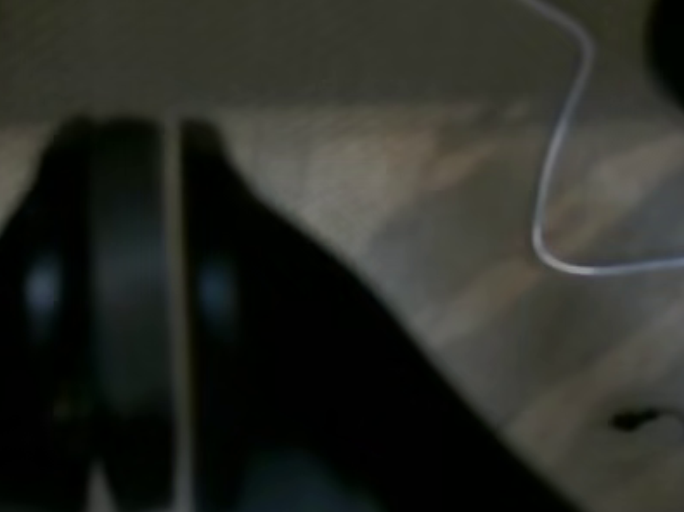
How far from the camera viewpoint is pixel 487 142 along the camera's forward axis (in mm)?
728

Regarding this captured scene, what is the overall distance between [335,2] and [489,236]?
259mm

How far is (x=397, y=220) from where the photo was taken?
0.758 metres

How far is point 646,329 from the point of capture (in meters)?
0.927

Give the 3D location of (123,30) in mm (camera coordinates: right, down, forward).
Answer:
(-138, -142, 583)

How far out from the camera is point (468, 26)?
25.72 inches

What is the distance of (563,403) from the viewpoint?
0.975 m

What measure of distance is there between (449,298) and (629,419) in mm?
296

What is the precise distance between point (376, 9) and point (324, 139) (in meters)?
0.101

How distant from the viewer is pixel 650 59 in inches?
27.97

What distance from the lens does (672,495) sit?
1.142m

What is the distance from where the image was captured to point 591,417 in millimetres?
999

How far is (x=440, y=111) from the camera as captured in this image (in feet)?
2.289

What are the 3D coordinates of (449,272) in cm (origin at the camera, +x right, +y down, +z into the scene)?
(8.3, 1.4, 80.9)

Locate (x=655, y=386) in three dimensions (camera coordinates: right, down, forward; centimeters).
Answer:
(29.4, 12.7, 99.0)

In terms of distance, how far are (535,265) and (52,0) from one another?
0.460 m
